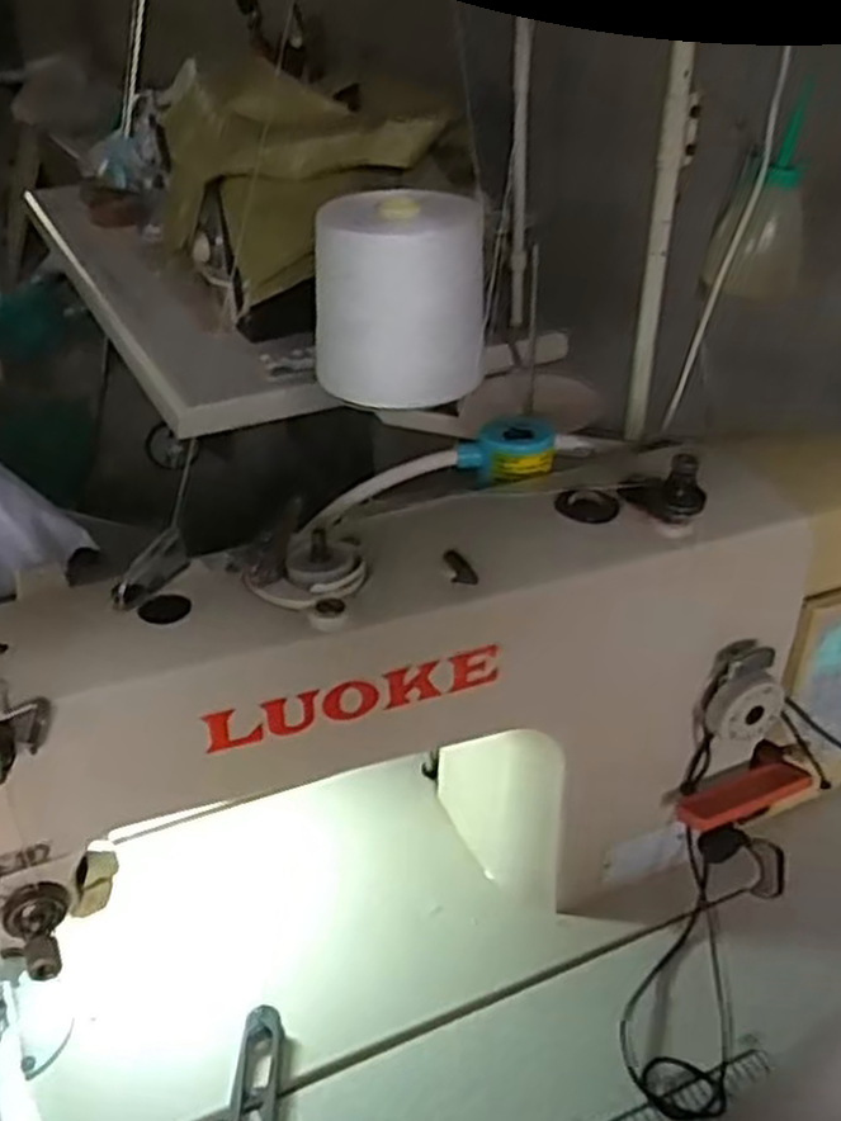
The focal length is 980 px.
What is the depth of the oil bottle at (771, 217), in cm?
71.6
